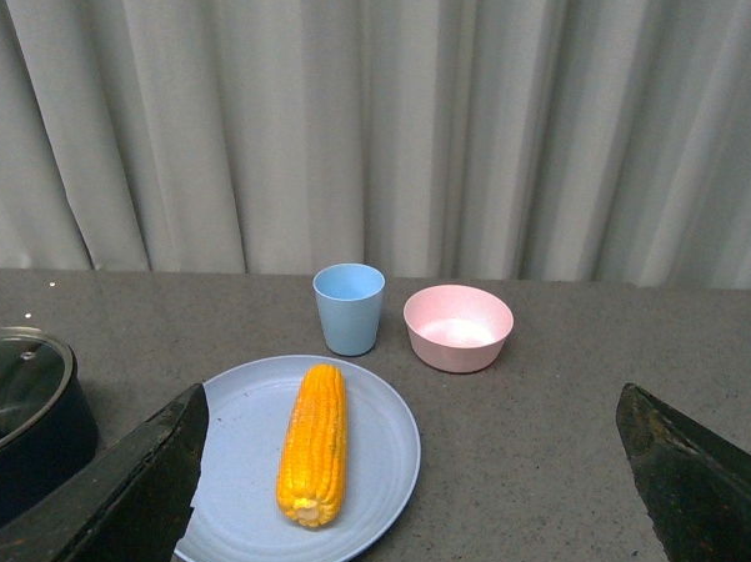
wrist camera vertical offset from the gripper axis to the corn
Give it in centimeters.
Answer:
About 23.0 cm down.
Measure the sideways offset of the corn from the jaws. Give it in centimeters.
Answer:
About 4.4 cm left.
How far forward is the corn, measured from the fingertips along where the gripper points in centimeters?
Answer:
About 19.3 cm along the axis.
